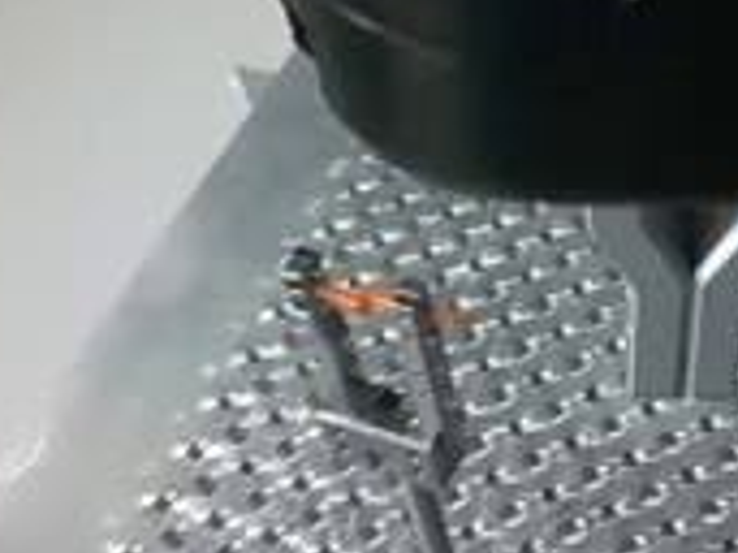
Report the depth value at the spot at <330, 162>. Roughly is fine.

21 inches.

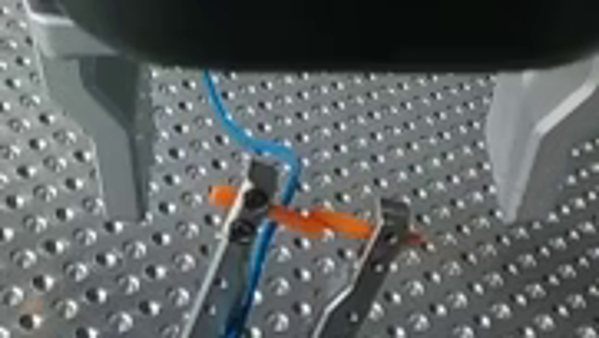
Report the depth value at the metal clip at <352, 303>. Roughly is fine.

7 inches.

